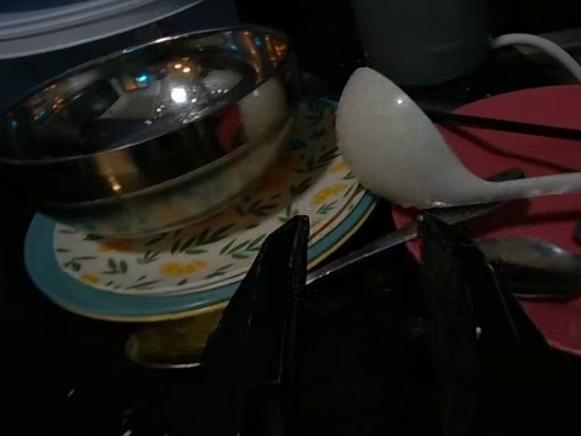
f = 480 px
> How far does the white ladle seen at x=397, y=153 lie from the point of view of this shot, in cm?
Around 21.3 centimetres
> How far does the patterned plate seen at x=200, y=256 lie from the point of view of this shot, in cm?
Around 24.5 centimetres
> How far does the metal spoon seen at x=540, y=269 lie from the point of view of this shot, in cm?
Around 20.5 centimetres
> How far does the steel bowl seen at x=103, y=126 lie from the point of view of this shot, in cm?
Around 28.6 centimetres
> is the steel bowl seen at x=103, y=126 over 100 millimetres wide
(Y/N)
Y
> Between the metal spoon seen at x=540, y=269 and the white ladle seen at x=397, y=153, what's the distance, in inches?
Around 3.1 inches
